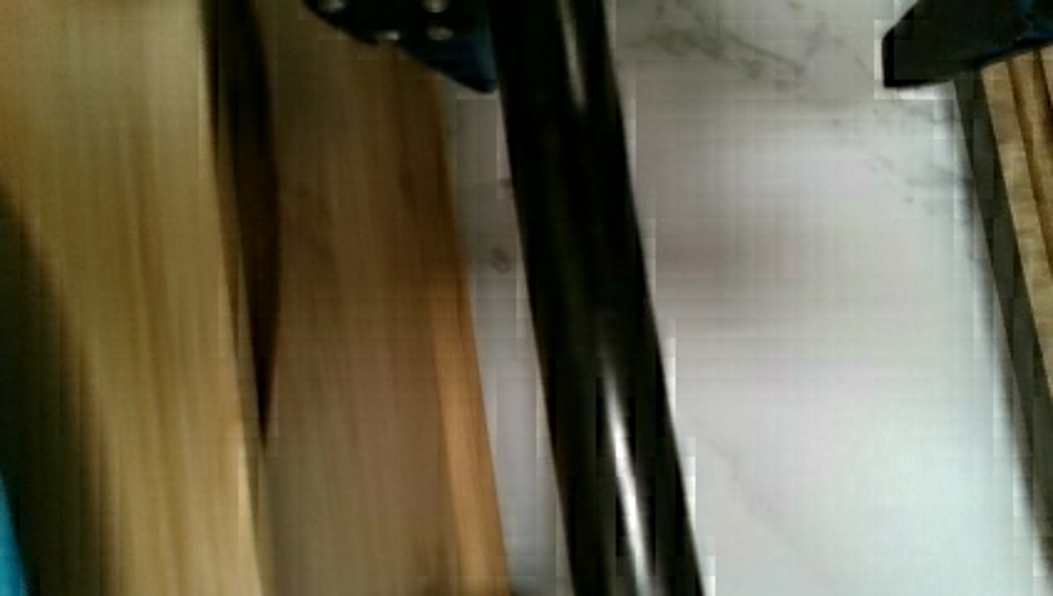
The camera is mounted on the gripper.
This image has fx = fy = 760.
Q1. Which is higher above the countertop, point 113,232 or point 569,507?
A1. Point 113,232 is higher.

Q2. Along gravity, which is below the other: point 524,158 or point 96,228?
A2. Point 524,158 is lower.

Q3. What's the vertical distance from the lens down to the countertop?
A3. It's 21.7 centimeters up.

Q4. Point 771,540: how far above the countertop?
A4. It's 0.0 centimeters up.

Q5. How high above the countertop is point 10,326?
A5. Its height is 13.6 centimeters.

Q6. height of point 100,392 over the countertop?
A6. It's 13.4 centimeters up.

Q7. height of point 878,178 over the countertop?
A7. It's 0.0 centimeters up.

